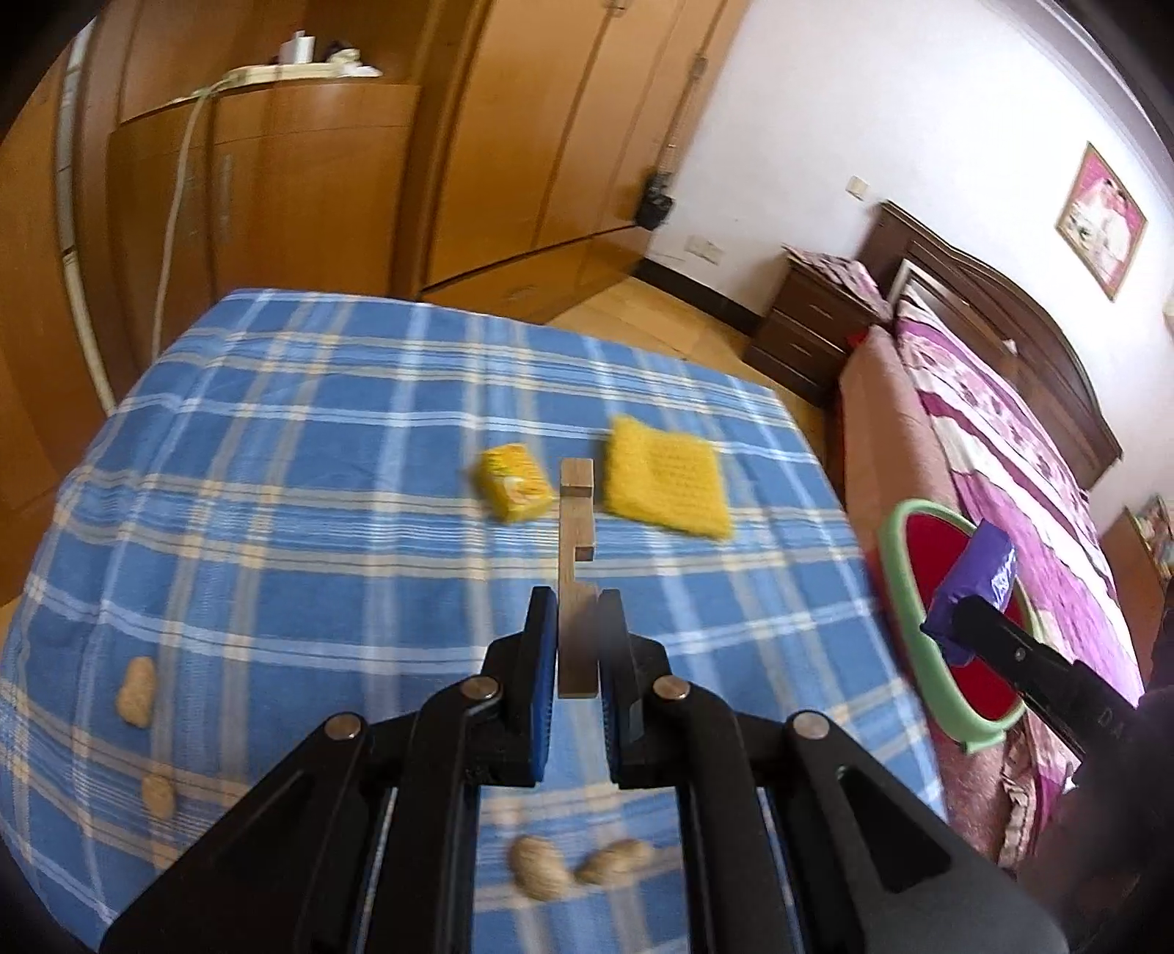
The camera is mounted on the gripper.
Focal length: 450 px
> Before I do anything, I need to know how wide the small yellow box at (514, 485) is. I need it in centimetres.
~3.8 centimetres
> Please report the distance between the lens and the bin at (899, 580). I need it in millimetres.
~265 millimetres
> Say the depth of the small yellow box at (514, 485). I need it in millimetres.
~231 millimetres
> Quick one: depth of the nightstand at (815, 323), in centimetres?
~157.6 centimetres
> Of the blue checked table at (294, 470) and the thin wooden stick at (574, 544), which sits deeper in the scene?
the blue checked table
